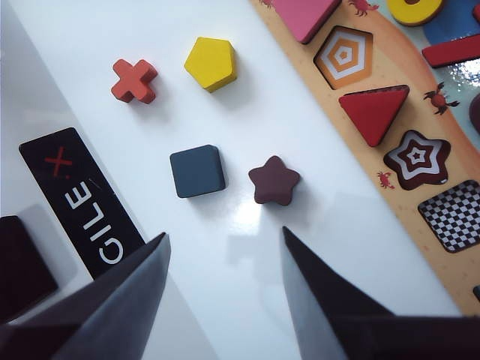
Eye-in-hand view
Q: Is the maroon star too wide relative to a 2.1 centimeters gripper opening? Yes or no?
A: Yes.
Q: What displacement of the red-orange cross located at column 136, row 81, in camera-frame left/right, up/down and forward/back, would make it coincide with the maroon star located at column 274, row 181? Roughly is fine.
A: 10 centimeters to the right, 7 centimeters down, 2 centimeters back.
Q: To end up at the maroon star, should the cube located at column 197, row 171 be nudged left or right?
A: Right.
